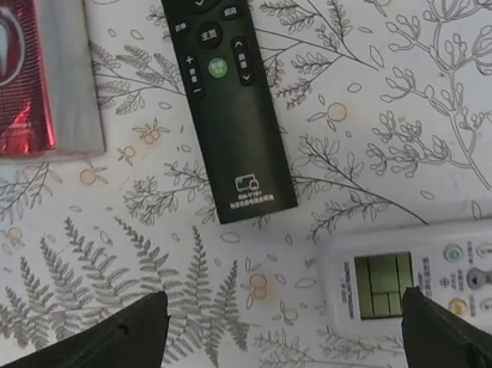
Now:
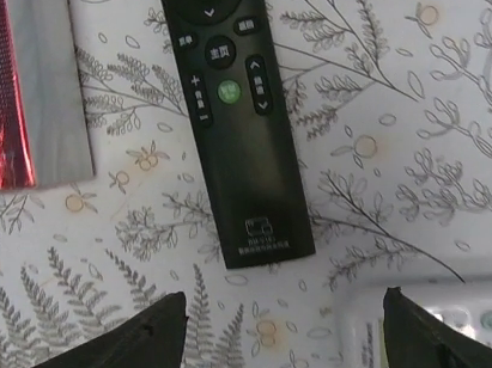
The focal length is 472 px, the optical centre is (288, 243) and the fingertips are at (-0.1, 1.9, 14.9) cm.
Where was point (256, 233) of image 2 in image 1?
[245, 189]
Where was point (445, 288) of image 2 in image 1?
[413, 231]
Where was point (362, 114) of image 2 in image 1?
[332, 84]
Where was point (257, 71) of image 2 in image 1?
[241, 48]
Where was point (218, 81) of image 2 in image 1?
[208, 59]
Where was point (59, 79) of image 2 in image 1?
[76, 67]
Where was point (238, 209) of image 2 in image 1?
[229, 169]
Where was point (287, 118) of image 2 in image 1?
[269, 91]
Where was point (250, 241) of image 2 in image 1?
[240, 196]
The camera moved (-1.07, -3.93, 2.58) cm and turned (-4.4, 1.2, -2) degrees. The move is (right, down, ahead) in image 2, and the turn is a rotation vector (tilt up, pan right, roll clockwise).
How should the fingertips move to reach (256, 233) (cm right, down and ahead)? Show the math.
Match in image 1: (245, 189)
Lens distortion: small
With the camera's turn undone = (245, 189) rotated by (4.4, -1.2, 2) degrees = (237, 150)
Shift in y = 150 − 233 = -83 px
Pixels from centre = 150 − 243 = -93 px
Depth = (focal length × move down − pixels from centre × move ahead) / shift = (472 × (-3.93) − (-93) × 2.58) / (-83) = (-1854.96 − (-239.94)) / (-83) = -1615.02 / (-83) = 19.5 cm
Right of the camera = (x − centre x) × depth / focal length = (256 − 288) × 19.5 / 472 = -1.3 cm
Down from the camera = (y − centre y) × depth / focal length = (233 − 243) × 19.5 / 472 = -0.4 cm
Offset = (right, down, depth) − fingertips = (-1.3, -0.4, 19.5) − (-0.1, 1.9, 14.9) = (-1.2, -2.3, 4.6) cm
Would the fingertips close on that exact spot? no
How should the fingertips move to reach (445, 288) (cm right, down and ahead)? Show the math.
Match in image 1: (413, 231)
Lens distortion: small
With the camera's turn undone = (413, 231) rotated by (4.4, -1.2, 2) degrees = (404, 199)
Shift in y = 199 − 288 = -89 px
Pixels from centre = 199 − 243 = -44 px
Depth = (focal length × move down − pixels from centre × move ahead) / shift = (472 × (-3.93) − (-44) × 2.58) / (-89) = (-1854.96 − (-113.52)) / (-89) = -1741.44 / (-89) = 19.6 cm
Right of the camera = (x − centre x) × depth / focal length = (445 − 288) × 19.6 / 472 = 6.5 cm
Down from the camera = (y − centre y) × depth / focal length = (288 − 243) × 19.6 / 472 = 1.9 cm
Offset = (right, down, depth) − fingertips = (6.5, 1.9, 19.6) − (-0.1, 1.9, 14.9) = (6.6, 0.0, 4.7) cm
Would the fingertips close on that exact spot? no
